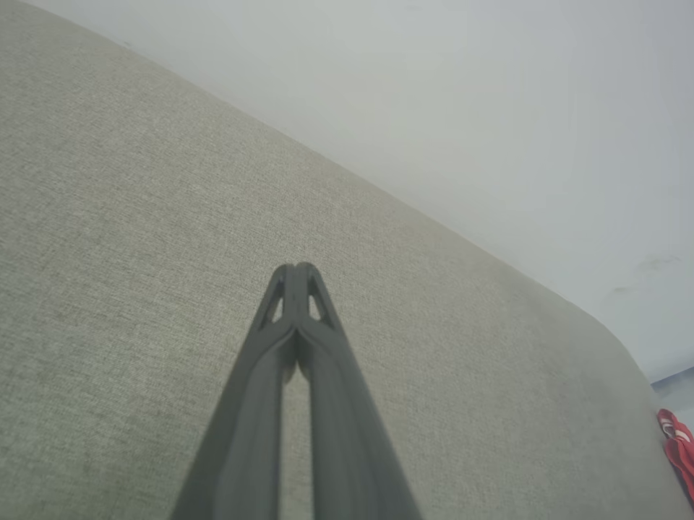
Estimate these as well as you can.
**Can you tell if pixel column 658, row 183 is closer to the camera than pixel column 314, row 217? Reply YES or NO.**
NO.

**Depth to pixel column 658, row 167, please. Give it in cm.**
65.9cm.

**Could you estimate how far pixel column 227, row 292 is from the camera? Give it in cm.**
22.4cm.

